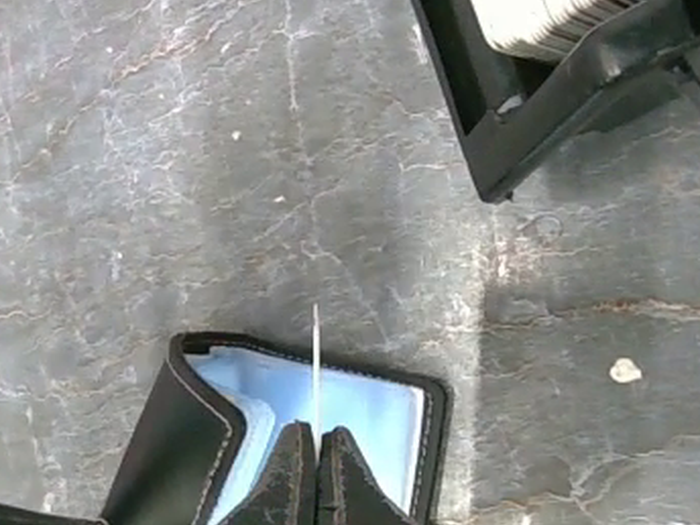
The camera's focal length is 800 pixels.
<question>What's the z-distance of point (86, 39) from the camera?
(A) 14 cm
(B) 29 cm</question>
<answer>(B)</answer>
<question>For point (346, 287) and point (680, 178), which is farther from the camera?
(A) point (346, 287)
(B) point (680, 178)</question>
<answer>(A)</answer>
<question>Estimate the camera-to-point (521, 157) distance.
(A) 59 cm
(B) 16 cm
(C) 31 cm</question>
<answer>(B)</answer>
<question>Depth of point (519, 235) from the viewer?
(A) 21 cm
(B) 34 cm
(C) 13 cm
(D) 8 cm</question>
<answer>(A)</answer>
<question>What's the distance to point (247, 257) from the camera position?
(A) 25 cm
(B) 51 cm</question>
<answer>(A)</answer>
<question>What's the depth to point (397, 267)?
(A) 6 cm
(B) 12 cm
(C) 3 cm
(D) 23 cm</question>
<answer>(D)</answer>
